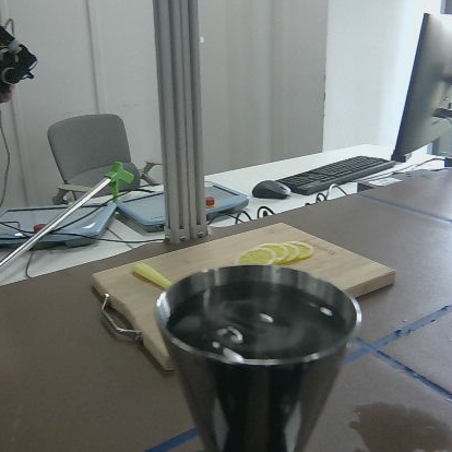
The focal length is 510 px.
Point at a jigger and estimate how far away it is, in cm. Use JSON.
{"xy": [242, 376], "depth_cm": 17.0}
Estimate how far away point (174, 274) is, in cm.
67.4
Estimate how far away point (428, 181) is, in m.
1.092
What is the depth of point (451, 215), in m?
0.881
